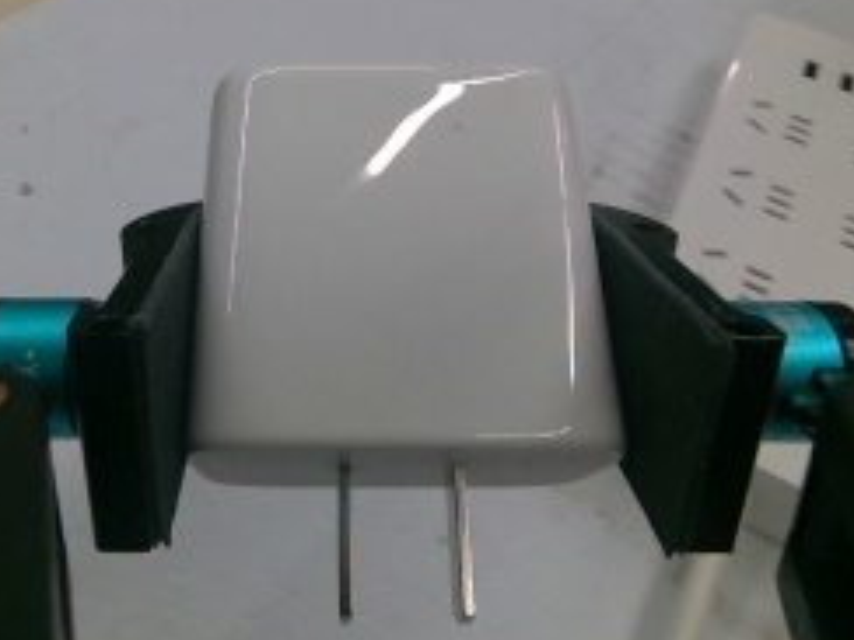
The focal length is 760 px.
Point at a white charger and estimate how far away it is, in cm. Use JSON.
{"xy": [400, 358], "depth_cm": 9.3}
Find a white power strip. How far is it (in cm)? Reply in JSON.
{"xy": [820, 204], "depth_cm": 26.8}
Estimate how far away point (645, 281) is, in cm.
8.9
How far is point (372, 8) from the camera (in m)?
0.38
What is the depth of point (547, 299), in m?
0.10
